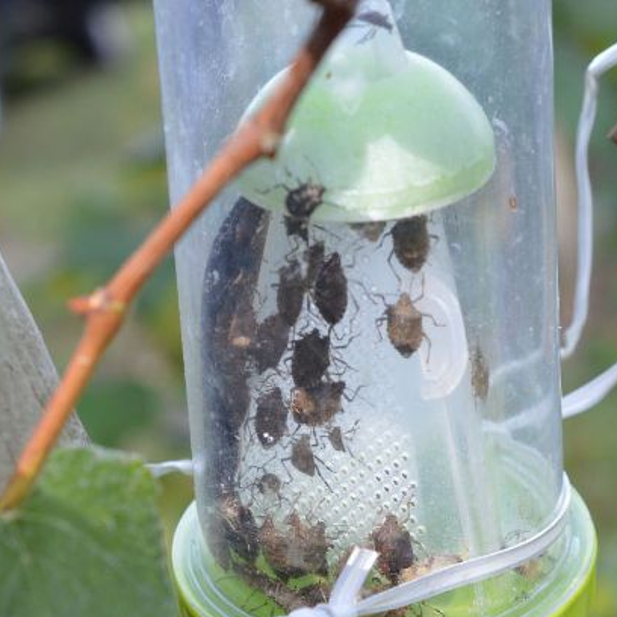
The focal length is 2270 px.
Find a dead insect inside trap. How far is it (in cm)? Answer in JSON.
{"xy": [331, 291], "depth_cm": 46.9}
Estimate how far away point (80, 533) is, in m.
0.383
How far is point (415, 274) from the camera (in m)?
0.472
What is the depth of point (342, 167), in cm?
44.0
